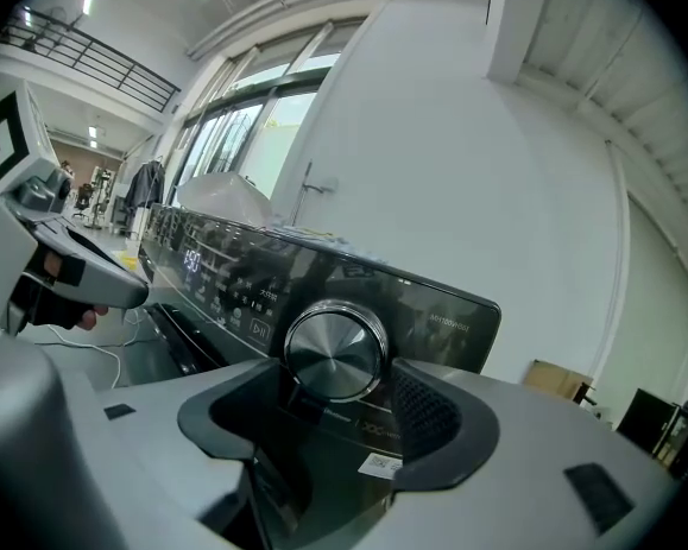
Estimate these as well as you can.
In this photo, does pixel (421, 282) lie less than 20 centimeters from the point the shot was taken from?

Yes

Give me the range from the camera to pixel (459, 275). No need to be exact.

75 centimeters.

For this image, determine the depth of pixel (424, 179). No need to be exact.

About 78 centimeters from the camera.

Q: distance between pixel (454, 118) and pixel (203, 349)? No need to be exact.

It's about 134 centimeters.

